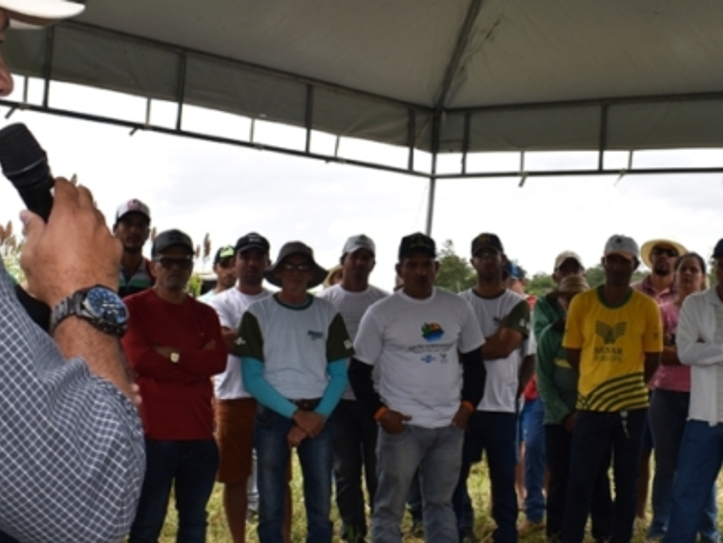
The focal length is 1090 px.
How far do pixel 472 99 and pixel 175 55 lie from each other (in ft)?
8.03

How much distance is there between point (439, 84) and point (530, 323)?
1.99m

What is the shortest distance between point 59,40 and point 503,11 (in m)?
2.82

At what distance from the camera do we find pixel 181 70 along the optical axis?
23.5 feet

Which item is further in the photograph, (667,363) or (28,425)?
(667,363)

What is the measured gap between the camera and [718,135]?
24.8ft

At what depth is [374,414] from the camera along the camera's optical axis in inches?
246

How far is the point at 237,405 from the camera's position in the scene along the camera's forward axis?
6383 millimetres

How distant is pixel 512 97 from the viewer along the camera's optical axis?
8301 millimetres

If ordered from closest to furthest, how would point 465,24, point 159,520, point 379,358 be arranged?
point 159,520, point 379,358, point 465,24

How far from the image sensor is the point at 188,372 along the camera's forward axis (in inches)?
216

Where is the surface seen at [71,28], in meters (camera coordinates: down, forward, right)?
(-1.45, 6.65, -1.71)

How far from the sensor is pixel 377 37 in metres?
7.40

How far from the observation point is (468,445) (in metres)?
7.20

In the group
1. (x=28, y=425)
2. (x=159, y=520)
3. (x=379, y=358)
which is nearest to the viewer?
(x=28, y=425)

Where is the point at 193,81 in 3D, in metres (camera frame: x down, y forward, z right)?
(-1.25, 7.26, -1.09)

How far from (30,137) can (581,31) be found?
19.9ft

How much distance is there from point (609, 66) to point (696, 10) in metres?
0.90

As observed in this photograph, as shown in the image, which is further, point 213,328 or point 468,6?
point 468,6

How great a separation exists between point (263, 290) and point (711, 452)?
115 inches

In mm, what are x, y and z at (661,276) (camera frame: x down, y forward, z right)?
(35, 8007, 2263)

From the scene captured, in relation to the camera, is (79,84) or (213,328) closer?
(213,328)

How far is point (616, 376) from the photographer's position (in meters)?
6.41
